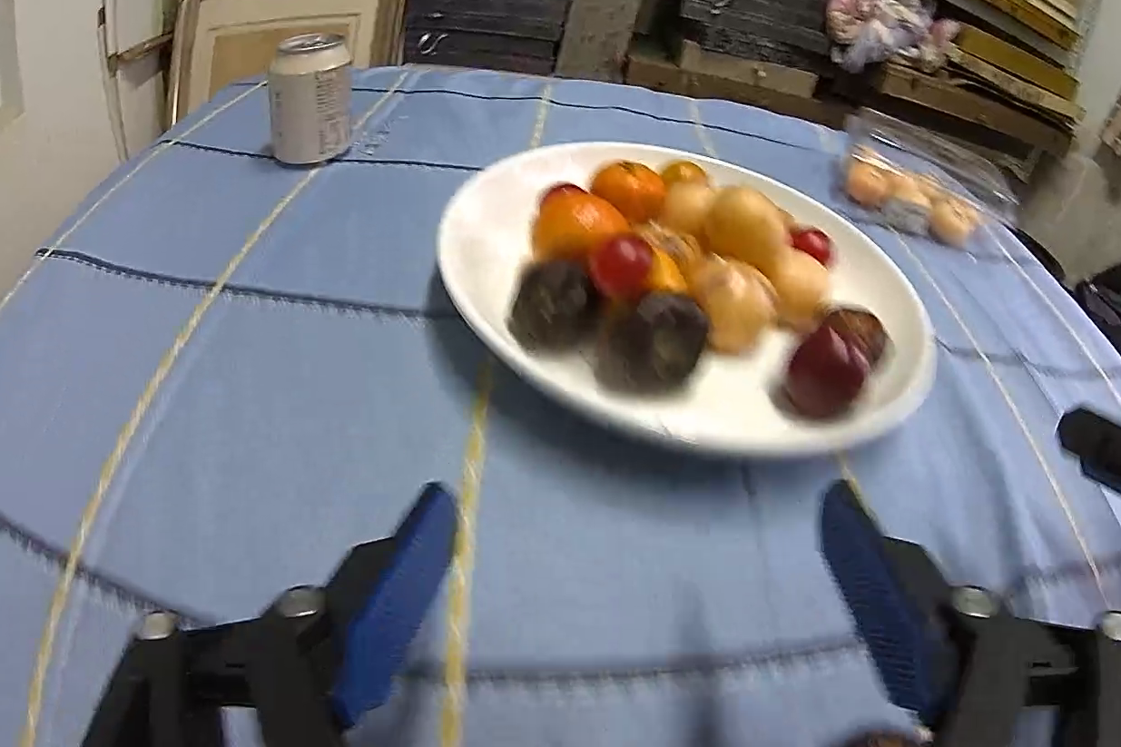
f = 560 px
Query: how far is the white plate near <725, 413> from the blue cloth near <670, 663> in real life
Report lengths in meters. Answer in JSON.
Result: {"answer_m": 0.109}
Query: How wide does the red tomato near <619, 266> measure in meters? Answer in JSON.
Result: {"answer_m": 0.024}
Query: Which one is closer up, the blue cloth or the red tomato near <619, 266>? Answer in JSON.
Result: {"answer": "blue cloth"}
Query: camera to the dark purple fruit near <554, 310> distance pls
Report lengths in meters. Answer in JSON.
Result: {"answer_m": 0.224}
